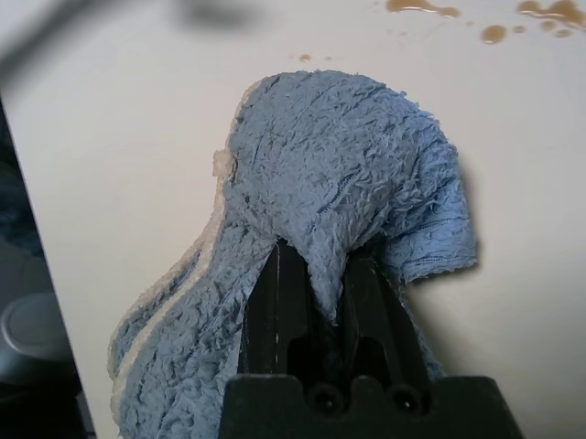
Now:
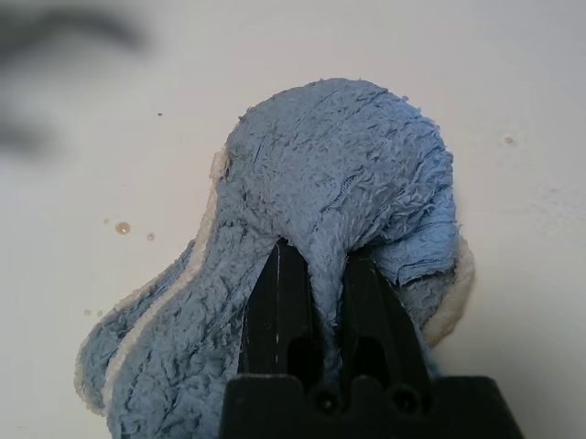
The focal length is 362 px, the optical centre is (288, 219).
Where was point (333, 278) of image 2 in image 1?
moved
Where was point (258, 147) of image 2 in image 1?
moved
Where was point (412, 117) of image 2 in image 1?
moved
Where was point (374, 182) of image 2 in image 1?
moved
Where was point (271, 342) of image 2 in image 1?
on the gripper
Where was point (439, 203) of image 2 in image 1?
moved
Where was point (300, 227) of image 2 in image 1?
moved
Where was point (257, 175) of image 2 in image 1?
moved
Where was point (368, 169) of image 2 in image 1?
moved
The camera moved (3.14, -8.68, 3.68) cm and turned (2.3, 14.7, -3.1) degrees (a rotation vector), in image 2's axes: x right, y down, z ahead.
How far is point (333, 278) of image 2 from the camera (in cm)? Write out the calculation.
Match in image 1: it moved, so can't triangulate
Estimated depth ≈ 9.3 cm
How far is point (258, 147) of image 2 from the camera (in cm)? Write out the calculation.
Match in image 1: it moved, so can't triangulate
Estimated depth ≈ 11.3 cm
